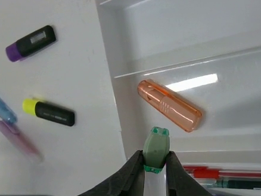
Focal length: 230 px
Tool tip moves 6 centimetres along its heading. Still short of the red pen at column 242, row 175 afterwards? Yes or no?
No
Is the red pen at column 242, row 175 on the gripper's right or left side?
Right
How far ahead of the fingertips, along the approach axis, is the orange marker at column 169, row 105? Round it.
4 inches
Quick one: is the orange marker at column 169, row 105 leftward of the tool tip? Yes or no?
No
